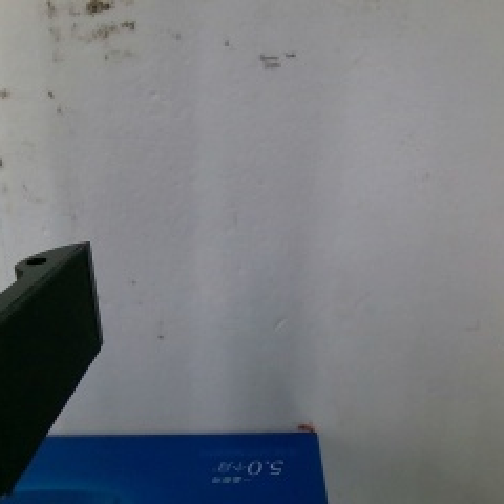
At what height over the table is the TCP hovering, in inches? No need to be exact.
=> 4
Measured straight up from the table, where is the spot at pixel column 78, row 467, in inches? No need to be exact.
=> 1
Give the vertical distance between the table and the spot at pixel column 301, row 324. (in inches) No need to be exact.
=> 0
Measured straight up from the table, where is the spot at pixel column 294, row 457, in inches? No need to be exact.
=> 1
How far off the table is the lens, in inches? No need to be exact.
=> 9
